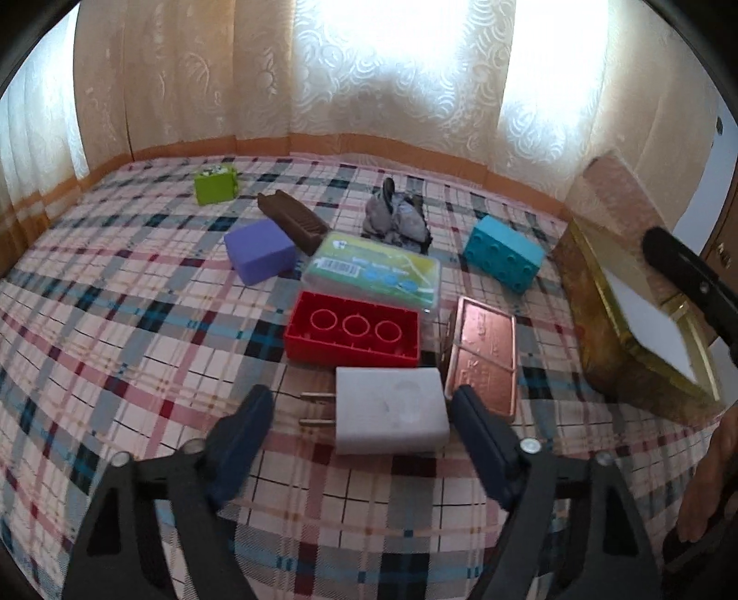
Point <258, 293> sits 17.0 cm from the camera.
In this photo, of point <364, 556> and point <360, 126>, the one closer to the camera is point <364, 556>.
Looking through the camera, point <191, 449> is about 6.5 cm away.
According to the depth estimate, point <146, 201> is 24.3 cm from the camera.
